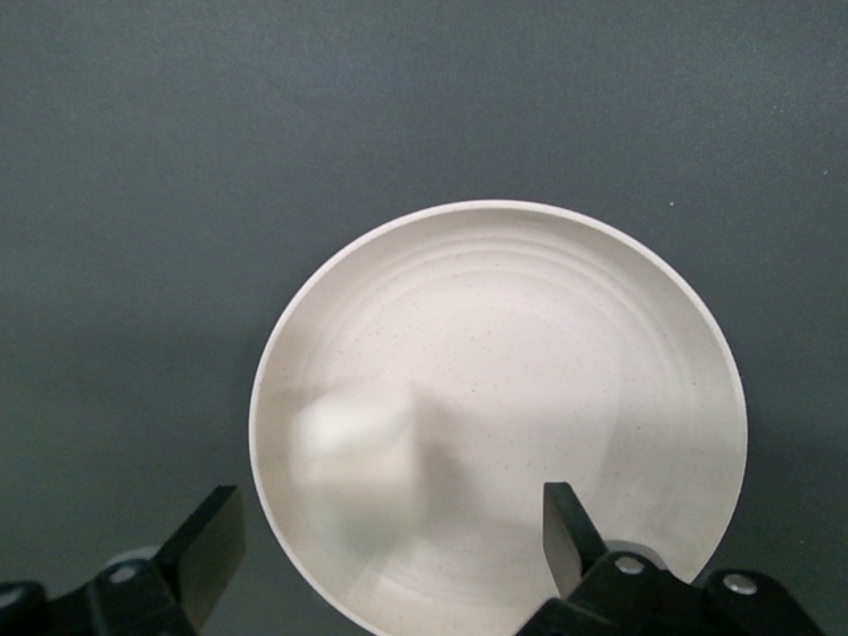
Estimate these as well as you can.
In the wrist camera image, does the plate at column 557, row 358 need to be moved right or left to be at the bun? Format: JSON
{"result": "left"}
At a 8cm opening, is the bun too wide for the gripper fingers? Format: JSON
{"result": false}
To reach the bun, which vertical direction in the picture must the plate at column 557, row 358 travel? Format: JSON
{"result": "down"}
